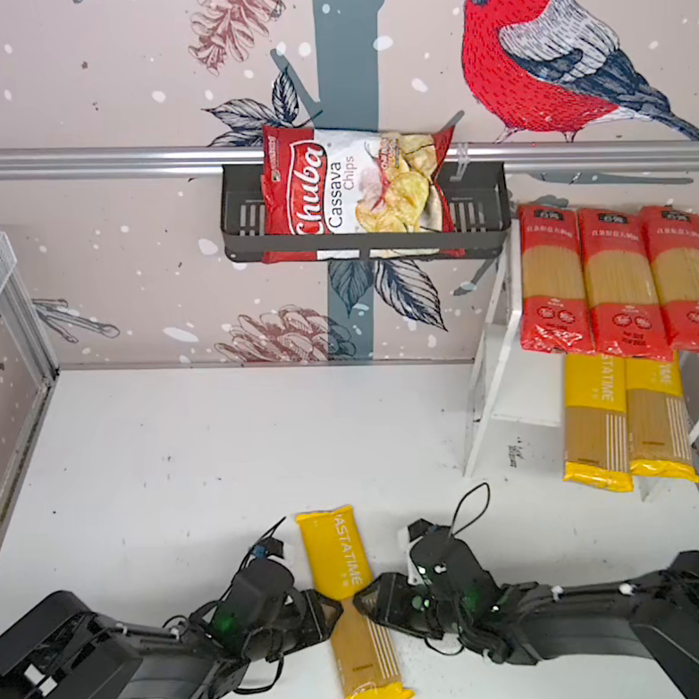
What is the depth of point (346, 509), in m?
1.024
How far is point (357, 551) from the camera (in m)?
0.963
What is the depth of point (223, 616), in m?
0.725
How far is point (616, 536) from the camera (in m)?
1.011
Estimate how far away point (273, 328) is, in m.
1.227
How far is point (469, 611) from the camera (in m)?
0.721
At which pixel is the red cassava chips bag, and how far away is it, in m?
(380, 181), 0.886 m
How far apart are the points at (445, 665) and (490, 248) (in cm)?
58.4
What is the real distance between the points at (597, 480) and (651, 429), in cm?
12.4
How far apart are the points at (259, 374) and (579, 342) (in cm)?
65.4
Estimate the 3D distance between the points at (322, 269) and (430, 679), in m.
0.683
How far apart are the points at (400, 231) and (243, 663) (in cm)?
59.2
